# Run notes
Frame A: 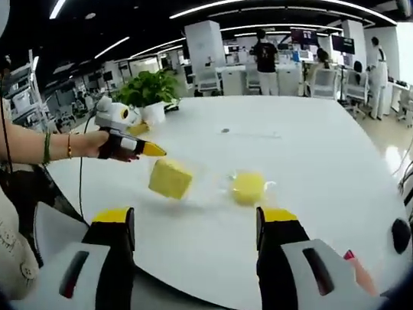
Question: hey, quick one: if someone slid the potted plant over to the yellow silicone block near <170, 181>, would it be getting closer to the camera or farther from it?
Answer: closer

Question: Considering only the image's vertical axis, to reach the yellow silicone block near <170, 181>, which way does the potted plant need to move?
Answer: down

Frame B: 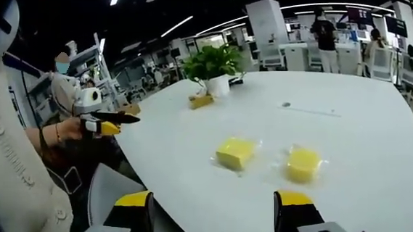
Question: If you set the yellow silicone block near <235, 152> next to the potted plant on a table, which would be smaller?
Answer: yellow silicone block

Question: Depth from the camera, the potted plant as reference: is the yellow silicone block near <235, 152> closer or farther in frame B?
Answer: closer

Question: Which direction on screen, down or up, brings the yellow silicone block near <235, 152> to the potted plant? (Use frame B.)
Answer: up

